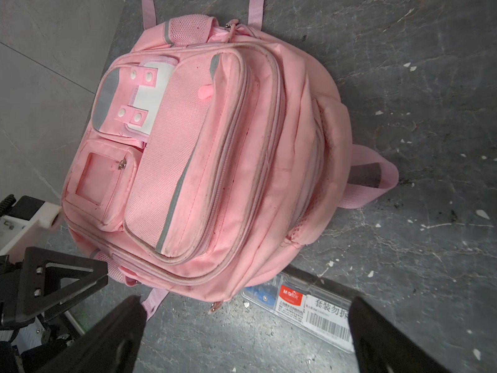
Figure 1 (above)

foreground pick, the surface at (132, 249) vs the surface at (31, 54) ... surface at (132, 249)
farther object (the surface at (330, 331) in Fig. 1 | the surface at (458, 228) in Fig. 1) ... surface at (330, 331) in Fig. 1
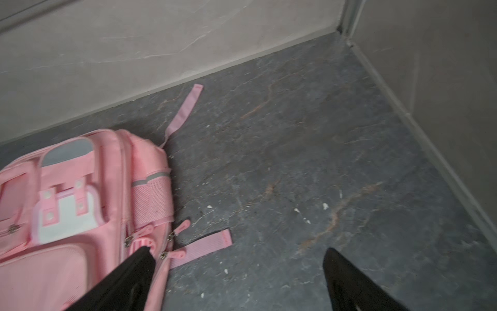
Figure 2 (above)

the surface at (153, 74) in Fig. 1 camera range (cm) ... 29
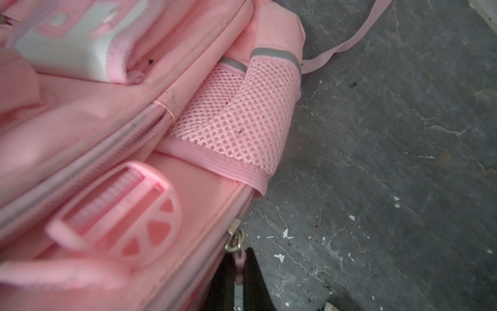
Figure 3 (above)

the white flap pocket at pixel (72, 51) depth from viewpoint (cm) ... 9
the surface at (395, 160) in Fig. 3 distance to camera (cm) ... 20
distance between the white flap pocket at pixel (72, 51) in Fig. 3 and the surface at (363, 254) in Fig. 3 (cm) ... 29
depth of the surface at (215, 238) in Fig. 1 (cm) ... 19
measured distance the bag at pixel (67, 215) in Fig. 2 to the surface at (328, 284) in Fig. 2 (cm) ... 38
